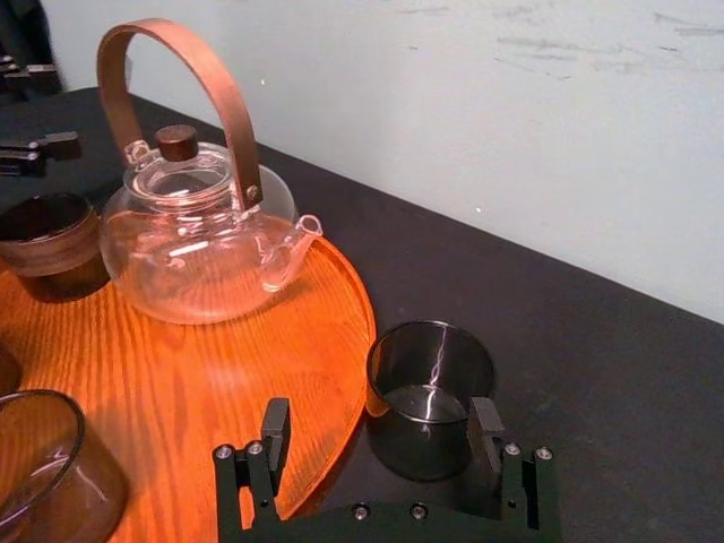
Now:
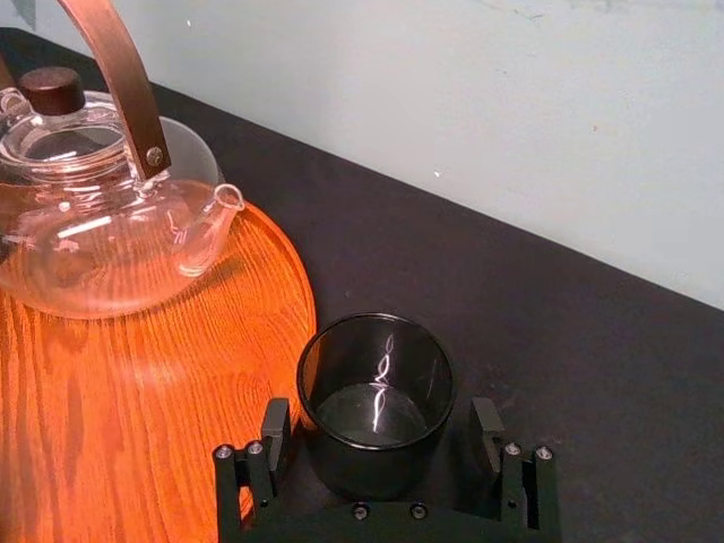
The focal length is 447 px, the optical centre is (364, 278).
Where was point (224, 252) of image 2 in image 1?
[297, 273]
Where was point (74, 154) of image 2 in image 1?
[187, 191]
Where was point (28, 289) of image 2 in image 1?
[139, 297]
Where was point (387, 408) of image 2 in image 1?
[436, 406]
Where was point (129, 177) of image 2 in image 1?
[229, 209]
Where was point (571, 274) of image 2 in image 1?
[603, 298]
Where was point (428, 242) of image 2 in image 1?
[471, 269]
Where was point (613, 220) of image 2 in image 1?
[642, 250]
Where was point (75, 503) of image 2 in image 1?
[183, 466]
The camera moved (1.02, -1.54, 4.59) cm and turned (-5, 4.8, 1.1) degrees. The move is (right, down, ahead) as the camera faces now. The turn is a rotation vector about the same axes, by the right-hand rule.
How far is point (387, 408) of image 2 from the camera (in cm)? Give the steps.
In image 1: (436, 406)
Lens distortion: small
Without the rotation = (436, 406) rotated by (5, -4.8, -1.1) degrees = (399, 363)
Shift in y = 363 − 408 = -45 px
Pixels from centre = 363 − 278 = 85 px
Depth = (focal length × move down − pixels from centre × move ahead) ÷ shift = (447 × (-1.54) − 85 × 4.59) ÷ (-45) = (-688.38 − 390.15) ÷ (-45) = -1078.53 ÷ (-45) = 24.0 cm
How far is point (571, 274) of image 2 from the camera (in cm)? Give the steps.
In image 1: (603, 298)
Lens distortion: small
Without the rotation = (603, 298) rotated by (5, -4.8, -1.1) degrees = (557, 255)
Shift in y = 255 − 274 = -19 px
Pixels from centre = 255 − 278 = -23 px
Depth = (focal length × move down − pixels from centre × move ahead) ÷ shift = (447 × (-1.54) − (-23) × 4.59) ÷ (-19) = (-688.38 − (-105.57)) ÷ (-19) = -582.81 ÷ (-19) = 30.7 cm
